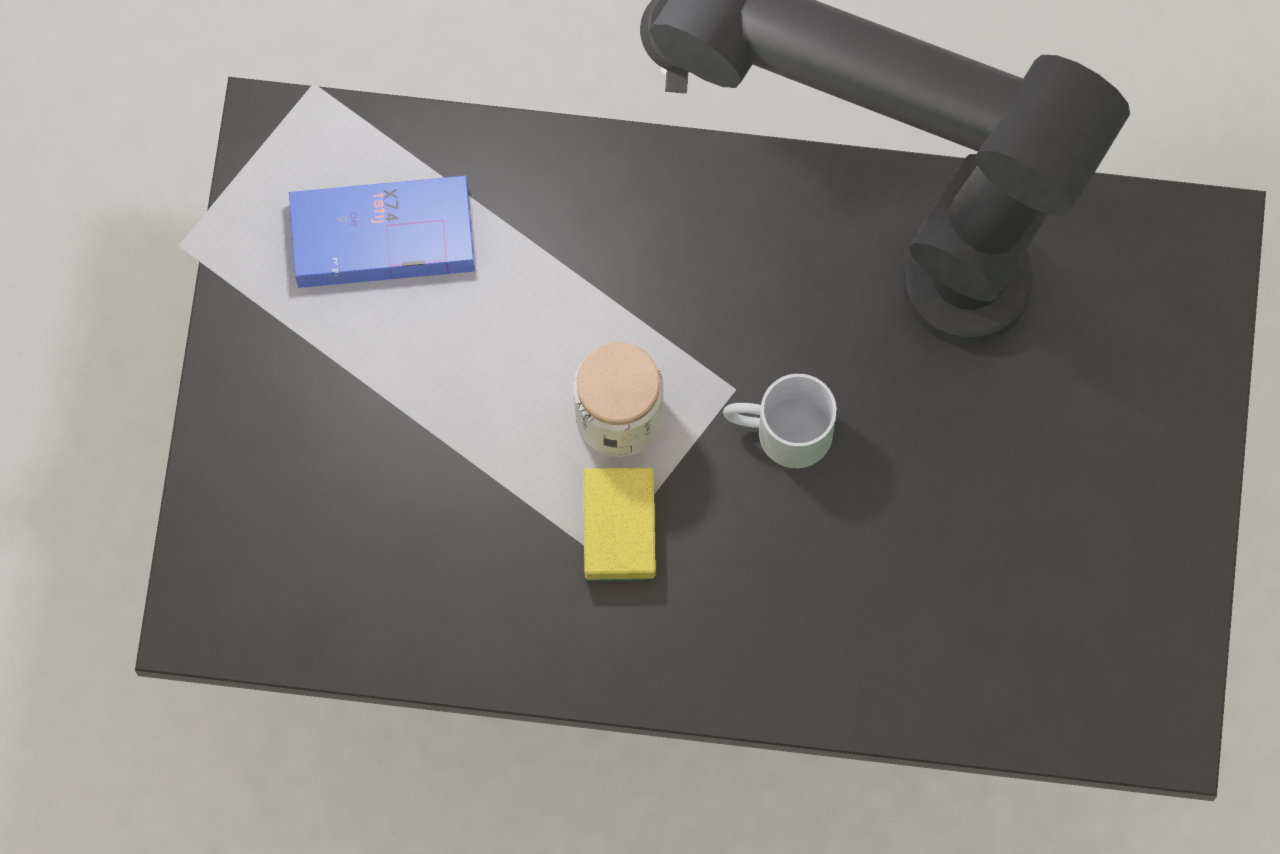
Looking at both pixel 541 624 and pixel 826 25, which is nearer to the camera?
pixel 826 25

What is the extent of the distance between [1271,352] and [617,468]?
105.3 centimetres

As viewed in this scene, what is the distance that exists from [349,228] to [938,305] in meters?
0.594

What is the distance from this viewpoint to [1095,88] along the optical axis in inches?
137.64

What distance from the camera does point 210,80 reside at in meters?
4.761

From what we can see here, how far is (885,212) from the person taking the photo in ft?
13.276

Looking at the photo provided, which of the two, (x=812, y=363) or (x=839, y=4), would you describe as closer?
(x=812, y=363)

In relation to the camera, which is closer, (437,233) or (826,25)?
(826,25)

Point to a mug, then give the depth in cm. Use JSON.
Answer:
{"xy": [791, 420], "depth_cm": 398.3}

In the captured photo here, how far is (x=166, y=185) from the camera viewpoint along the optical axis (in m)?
4.725

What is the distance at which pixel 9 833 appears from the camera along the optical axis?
4.514m

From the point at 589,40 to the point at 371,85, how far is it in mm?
266

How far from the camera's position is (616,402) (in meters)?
3.867

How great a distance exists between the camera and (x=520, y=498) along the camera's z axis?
3.967 m

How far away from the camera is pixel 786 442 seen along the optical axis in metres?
3.896

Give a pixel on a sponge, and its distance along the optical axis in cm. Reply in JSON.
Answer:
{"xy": [619, 524], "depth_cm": 392.5}

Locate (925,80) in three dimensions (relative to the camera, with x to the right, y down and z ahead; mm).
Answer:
(253, -307, 3540)

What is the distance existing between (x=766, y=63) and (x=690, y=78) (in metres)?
1.145

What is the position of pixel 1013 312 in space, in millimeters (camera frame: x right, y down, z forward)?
(372, -114, 3980)
